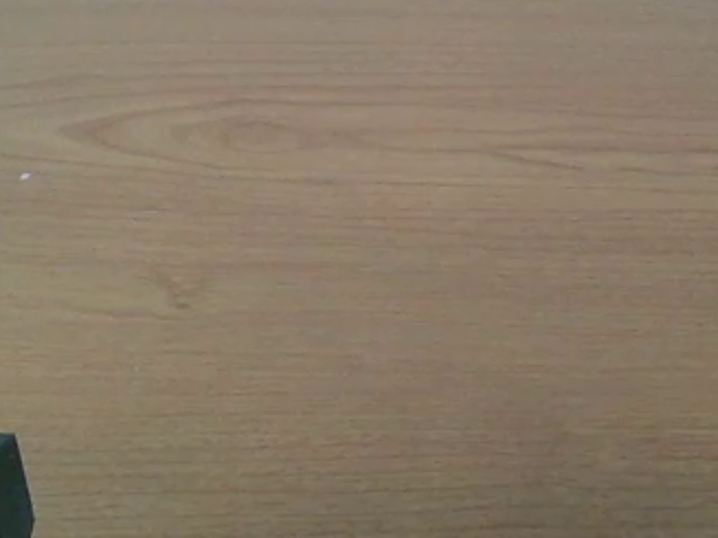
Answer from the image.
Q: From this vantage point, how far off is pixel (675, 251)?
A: About 10.2 in.
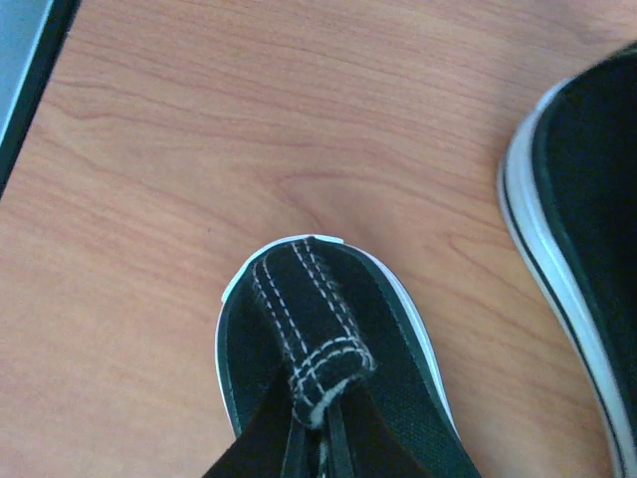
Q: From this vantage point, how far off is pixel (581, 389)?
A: About 5.6 in.
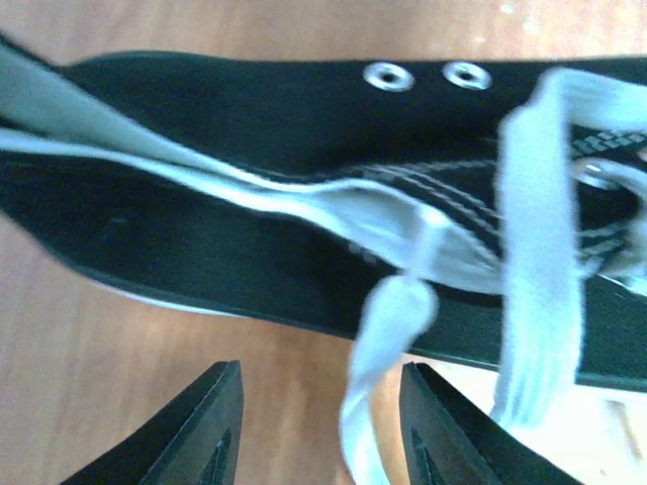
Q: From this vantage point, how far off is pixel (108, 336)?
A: About 4.6 in.
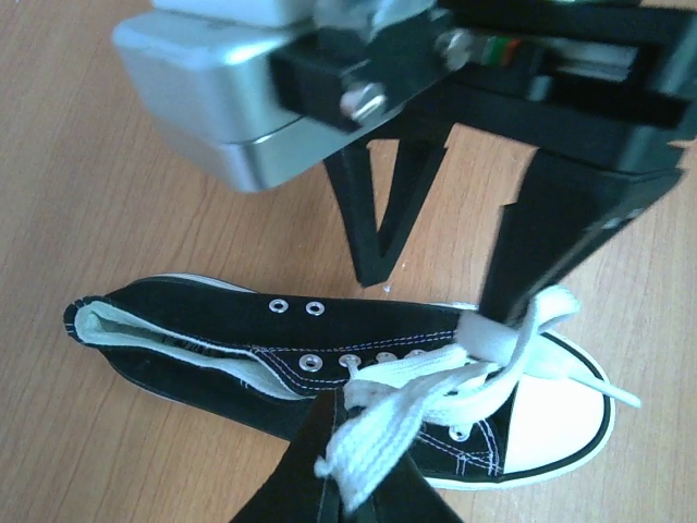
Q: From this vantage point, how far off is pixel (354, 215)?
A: About 5.9 in.
